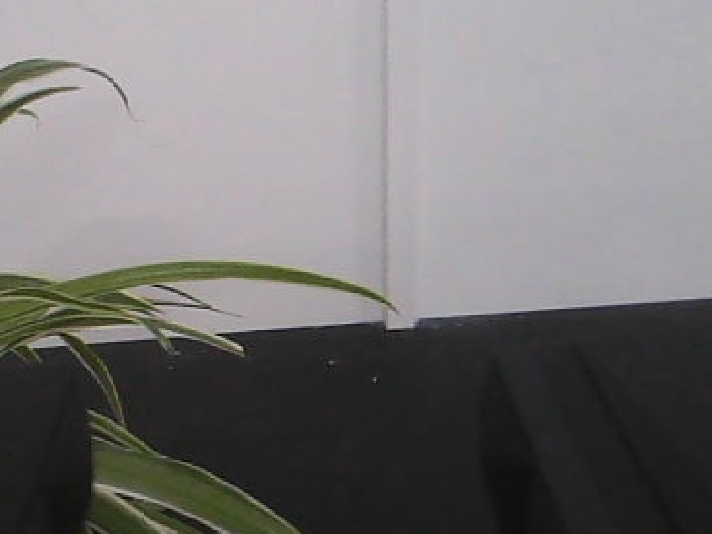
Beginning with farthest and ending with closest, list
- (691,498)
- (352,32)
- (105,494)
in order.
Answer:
1. (352,32)
2. (105,494)
3. (691,498)

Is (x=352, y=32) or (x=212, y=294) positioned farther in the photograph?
(x=212, y=294)

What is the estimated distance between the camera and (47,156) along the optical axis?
73.0cm

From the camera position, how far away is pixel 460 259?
831mm

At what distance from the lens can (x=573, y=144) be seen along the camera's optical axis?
0.799 meters

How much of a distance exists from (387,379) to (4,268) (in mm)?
322

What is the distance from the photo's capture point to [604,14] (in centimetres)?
75.3

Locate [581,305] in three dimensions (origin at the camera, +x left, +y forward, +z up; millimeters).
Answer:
(-197, 869, -33)

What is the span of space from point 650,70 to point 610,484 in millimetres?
741

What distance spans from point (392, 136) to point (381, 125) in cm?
1.4

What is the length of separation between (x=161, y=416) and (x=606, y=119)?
42.6cm

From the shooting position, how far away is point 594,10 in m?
0.751

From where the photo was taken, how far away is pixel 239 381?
760 mm

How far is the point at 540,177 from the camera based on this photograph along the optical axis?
2.650 ft

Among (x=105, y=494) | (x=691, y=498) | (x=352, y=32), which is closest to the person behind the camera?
(x=691, y=498)

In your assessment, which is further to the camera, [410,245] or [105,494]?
[410,245]

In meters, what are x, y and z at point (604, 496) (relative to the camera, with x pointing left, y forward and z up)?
(-0.023, 0.093, -0.021)

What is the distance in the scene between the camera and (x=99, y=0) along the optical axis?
0.685 metres

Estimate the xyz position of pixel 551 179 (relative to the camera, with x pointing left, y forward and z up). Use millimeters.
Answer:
(-163, 810, 73)

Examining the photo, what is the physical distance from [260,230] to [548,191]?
24.3 cm

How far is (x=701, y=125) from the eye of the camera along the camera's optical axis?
80.9cm

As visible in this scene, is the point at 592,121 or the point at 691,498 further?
the point at 592,121

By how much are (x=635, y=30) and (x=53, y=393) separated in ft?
2.392
